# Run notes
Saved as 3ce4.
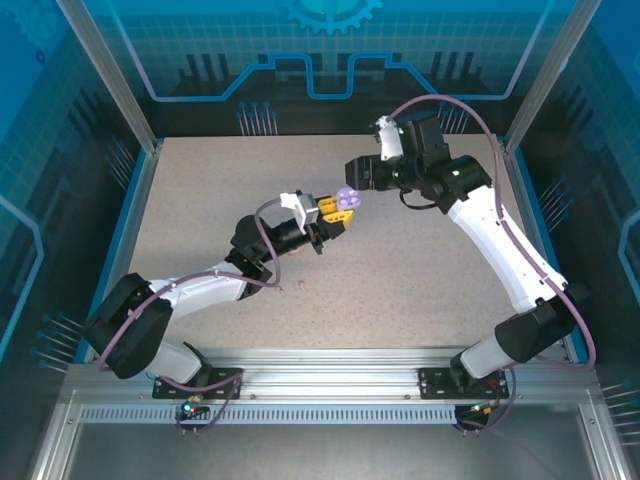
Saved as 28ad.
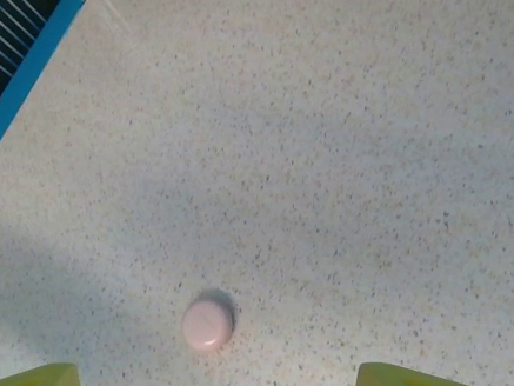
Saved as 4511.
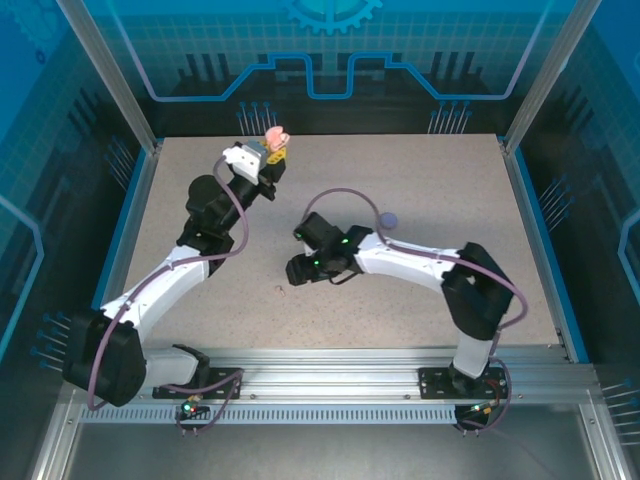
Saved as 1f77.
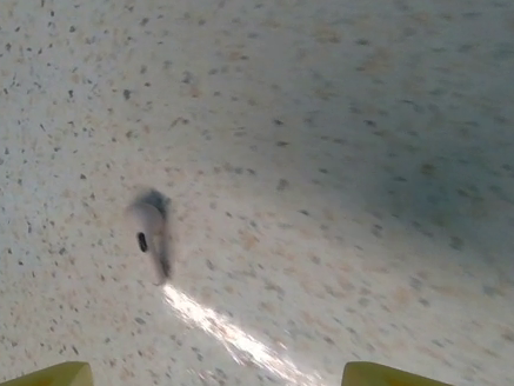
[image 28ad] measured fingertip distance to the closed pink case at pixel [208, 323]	33.7 cm
